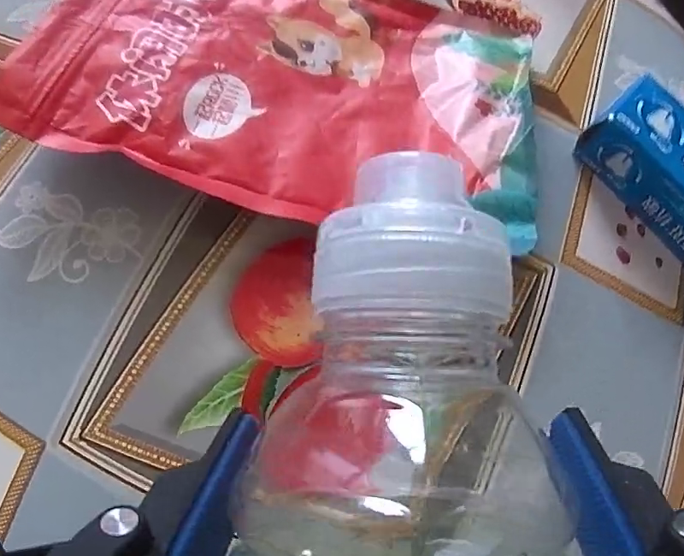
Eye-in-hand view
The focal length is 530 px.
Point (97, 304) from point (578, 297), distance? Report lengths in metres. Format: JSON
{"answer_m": 0.172}
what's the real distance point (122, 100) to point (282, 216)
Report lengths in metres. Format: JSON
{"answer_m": 0.073}
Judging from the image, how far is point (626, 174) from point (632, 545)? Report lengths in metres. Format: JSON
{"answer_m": 0.170}
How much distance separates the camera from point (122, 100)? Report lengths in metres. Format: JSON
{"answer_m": 0.167}
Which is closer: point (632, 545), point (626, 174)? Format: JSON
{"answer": "point (632, 545)"}
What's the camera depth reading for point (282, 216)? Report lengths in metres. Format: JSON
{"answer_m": 0.166}
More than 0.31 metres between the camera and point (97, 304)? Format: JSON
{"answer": false}
